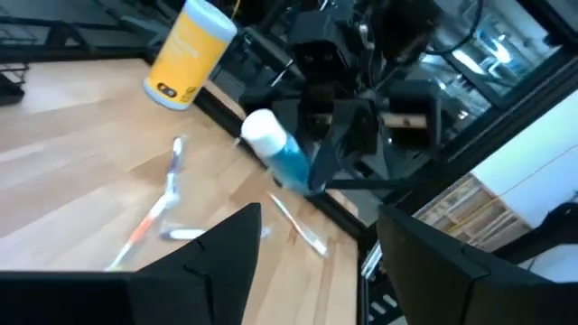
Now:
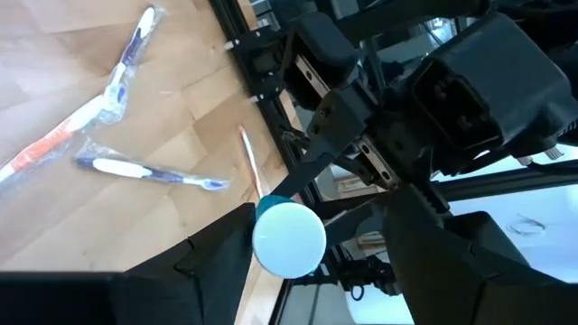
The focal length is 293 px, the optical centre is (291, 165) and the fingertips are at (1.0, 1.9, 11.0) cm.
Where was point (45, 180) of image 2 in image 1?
[146, 250]
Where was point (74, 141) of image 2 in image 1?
[156, 224]
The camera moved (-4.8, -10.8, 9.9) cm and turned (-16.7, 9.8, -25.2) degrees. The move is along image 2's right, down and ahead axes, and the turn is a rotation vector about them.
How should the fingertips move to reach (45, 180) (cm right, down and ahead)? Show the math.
Match in image 1: (146, 250)
Lens distortion: small
With the camera's turn undone = (146, 250) rotated by (16.7, -9.8, 25.2) degrees = (74, 81)
Parallax in y = 81 − 180 = -99 px
Pixels from centre = 81 − 165 = -84 px
Depth = (focal length × move down − pixels from centre × move ahead) / parallax = (293 × (-10.8) − (-84) × 9.9) / (-99) = (-3164.4 − (-831.6)) / (-99) = -2332.8 / (-99) = 23.6 cm
Right of the camera ≈ -20.1 cm
Down from the camera ≈ 1.2 cm
From the fingertips = (right, down, depth) − fingertips = (-20.1, 1.2, 23.6) − (1.0, 1.9, 11.0) = (-21.1, -0.7, 12.6) cm
Between the fingers? no
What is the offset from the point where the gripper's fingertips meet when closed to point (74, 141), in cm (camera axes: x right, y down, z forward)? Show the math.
Match in image 1: (156, 224)
Lens distortion: small
With the camera's turn undone = (156, 224) rotated by (16.7, -9.8, 25.2) degrees = (93, 59)
Parallax in y = 59 − 141 = -82 px
Pixels from centre = 59 − 165 = -106 px
Depth = (focal length × move down − pixels from centre × move ahead) / parallax = (293 × (-10.8) − (-106) × 9.9) / (-82) = (-3164.4 − (-1049.4)) / (-82) = -2115 / (-82) = 25.8 cm
Right of the camera ≈ -19.4 cm
Down from the camera ≈ -2.2 cm
From the fingertips = (right, down, depth) − fingertips = (-19.4, -2.2, 25.8) − (1.0, 1.9, 11.0) = (-20.4, -4.1, 14.8) cm
Between the fingers? no
